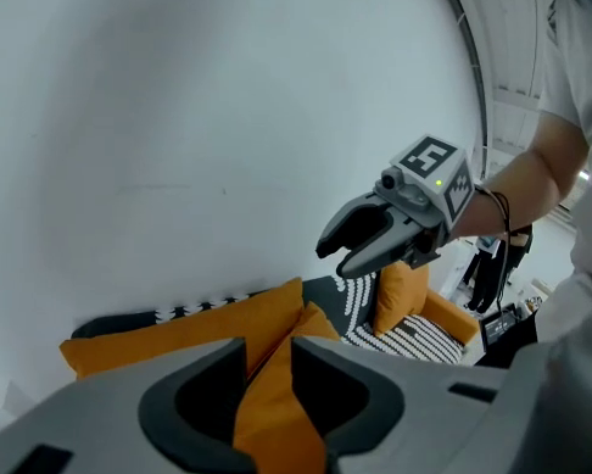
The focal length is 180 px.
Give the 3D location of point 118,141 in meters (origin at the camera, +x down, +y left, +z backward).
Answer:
(-0.155, 0.264, -0.190)

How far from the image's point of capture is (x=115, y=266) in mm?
237

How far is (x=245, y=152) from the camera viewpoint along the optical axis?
334 millimetres

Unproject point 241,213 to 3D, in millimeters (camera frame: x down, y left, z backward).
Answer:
(-50, 113, -373)

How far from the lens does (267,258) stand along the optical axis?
0.459m

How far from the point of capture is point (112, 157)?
7.53 inches

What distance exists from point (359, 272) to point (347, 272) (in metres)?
0.014

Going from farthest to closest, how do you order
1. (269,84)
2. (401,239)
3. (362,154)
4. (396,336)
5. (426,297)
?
(426,297), (396,336), (362,154), (269,84), (401,239)

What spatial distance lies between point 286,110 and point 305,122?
0.055 meters

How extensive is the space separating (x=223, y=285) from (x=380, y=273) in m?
0.695

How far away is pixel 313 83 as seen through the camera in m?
0.362

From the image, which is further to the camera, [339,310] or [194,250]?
[339,310]

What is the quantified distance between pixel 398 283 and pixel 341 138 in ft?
2.213

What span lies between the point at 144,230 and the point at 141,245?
0.029 m

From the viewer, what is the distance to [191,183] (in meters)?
0.291

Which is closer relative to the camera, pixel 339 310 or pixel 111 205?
pixel 111 205

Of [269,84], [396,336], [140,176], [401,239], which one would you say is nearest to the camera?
[401,239]

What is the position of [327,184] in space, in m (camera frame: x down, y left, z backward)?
(-0.143, -0.086, -0.497)

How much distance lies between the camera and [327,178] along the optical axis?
1.609 ft

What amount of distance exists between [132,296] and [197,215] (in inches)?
8.64

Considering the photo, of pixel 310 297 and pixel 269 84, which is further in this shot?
pixel 310 297

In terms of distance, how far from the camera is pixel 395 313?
0.768 meters

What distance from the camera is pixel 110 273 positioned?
23.2cm
